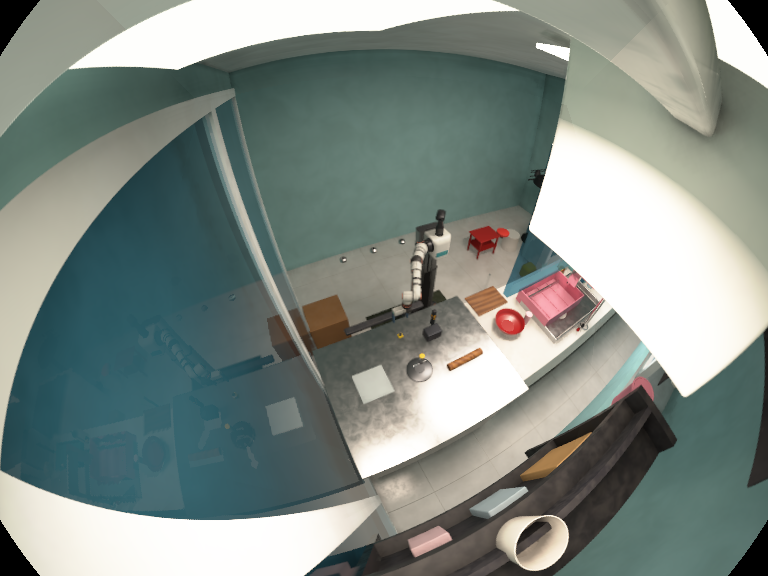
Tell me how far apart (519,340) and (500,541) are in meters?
1.823

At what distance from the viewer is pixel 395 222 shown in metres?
4.144

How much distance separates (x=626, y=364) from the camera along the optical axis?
4.954 feet

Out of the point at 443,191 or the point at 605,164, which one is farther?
the point at 443,191

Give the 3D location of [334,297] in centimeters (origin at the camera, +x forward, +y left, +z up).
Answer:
(295.1, 54.7, -10.5)

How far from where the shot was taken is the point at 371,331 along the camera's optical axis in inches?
79.39

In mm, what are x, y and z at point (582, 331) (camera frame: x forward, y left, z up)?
(1928, -1759, -386)

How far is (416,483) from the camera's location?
6.453ft

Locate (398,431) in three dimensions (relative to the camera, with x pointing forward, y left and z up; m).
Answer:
(1.497, -0.089, -0.879)

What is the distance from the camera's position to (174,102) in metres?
0.517

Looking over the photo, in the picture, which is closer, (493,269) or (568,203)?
(568,203)

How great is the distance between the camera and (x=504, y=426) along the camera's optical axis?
226.9cm

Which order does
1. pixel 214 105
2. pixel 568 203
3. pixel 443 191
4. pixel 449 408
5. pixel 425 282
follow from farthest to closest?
pixel 443 191 → pixel 425 282 → pixel 449 408 → pixel 214 105 → pixel 568 203

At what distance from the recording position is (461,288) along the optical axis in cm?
355.0

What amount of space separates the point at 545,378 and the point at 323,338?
2.535 metres

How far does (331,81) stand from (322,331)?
2752 millimetres

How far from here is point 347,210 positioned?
3.639m

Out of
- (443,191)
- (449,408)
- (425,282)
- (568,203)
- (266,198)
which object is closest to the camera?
(568,203)

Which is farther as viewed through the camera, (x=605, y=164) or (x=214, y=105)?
(x=214, y=105)

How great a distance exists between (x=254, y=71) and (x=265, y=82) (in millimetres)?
183

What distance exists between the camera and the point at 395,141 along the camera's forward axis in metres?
3.187

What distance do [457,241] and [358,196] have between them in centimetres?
176.8

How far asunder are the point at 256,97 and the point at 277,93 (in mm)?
230
